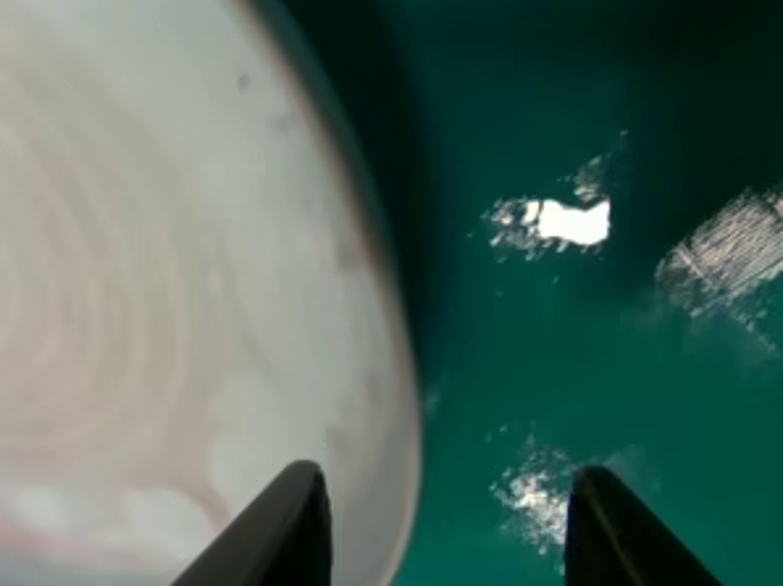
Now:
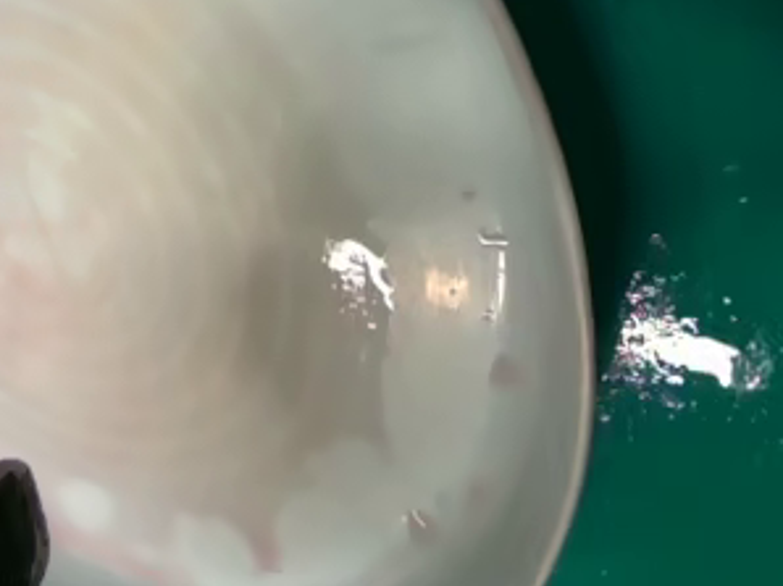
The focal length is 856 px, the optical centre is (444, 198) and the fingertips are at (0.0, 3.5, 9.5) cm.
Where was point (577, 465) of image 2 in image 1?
[406, 350]
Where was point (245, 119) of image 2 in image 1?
[34, 91]
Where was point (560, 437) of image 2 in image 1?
[395, 318]
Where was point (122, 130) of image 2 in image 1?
out of view
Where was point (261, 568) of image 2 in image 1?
[216, 521]
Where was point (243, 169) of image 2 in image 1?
[44, 136]
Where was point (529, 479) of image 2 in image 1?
[398, 365]
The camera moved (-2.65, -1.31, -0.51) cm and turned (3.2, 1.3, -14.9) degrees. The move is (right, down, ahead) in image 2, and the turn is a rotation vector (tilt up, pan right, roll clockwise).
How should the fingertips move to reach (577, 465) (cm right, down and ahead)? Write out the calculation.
Match in image 1: (406, 350)
Lens distortion: small
Without the rotation = (406, 350) rotated by (-3.2, -1.3, 14.9) degrees = (342, 382)
Parallax in x = 342 - 577 = -235 px
Pixels from centre = 342 - 444 = -102 px
Depth = (focal length * move right - pixels from centre * move ahead) / parallax = (856 * (-2.65) - (-102) * (-0.51)) / (-235) = (-2268.4 - 52.02) / (-235) = -2320.42 / (-235) = 9.9 cm
Right of the camera = (x - centre x) * depth / focal length = (577 - 444) * 9.9 / 856 = 1.5 cm
Down from the camera = (y - centre y) * depth / focal length = (465 - 198) * 9.9 / 856 = 3.1 cm
Offset = (right, down, depth) - fingertips = (1.5, 3.1, 9.9) - (0.0, 3.5, 9.5) = (1.5, -0.4, 0.4) cm
Would the fingertips close on that exact spot? maybe
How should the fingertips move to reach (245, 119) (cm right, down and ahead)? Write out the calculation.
Match in image 1: (34, 91)
Lens distortion: small
Without the rotation = (34, 91) rotated by (-3.2, -1.3, 14.9) degrees = (49, 34)
Parallax in x = 49 - 245 = -196 px
Pixels from centre = 49 - 444 = -395 px
Depth = (focal length * move right - pixels from centre * move ahead) / parallax = (856 * (-2.65) - (-395) * (-0.51)) / (-196) = (-2268.4 - 201.45) / (-196) = -2469.85 / (-196) = 12.6 cm
Right of the camera = (x - centre x) * depth / focal length = (245 - 444) * 12.6 / 856 = -2.9 cm
Down from the camera = (y - centre y) * depth / focal length = (119 - 198) * 12.6 / 856 = -1.2 cm
Offset = (right, down, depth) - fingertips = (-2.9, -1.2, 12.6) - (0.0, 3.5, 9.5) = (-2.9, -4.7, 3.1) cm
Would the fingertips close on that exact spot? no
